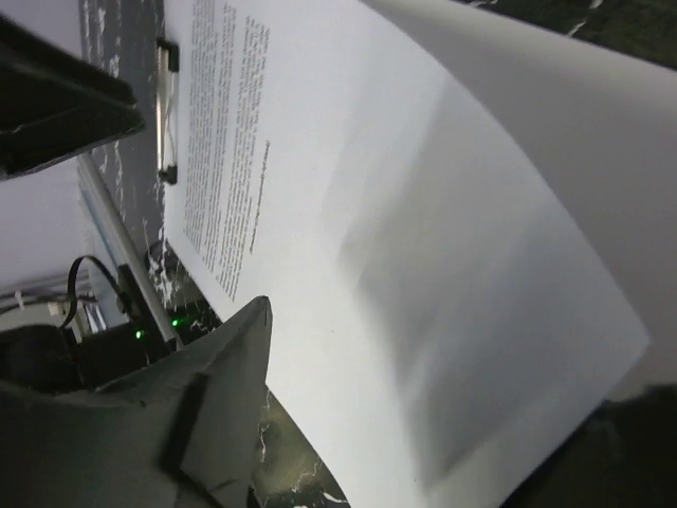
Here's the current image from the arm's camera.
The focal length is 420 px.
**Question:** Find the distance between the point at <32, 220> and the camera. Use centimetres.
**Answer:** 63.2 centimetres or so.

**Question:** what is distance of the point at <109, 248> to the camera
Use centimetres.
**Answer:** It's 54.4 centimetres away.

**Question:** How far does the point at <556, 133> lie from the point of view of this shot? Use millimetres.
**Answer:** It's about 102 millimetres away.

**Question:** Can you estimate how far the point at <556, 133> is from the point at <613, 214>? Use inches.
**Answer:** My estimate is 0.9 inches.

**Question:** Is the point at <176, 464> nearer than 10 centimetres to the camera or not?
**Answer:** yes

